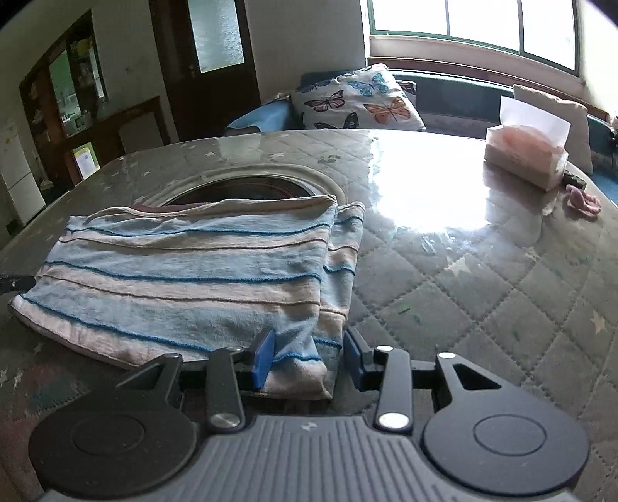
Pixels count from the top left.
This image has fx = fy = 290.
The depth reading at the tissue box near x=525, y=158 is 29.9 centimetres.
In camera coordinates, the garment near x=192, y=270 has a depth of 23.7 centimetres.
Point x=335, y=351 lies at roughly 16.3 centimetres from the camera.
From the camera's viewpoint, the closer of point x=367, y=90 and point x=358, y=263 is point x=358, y=263.
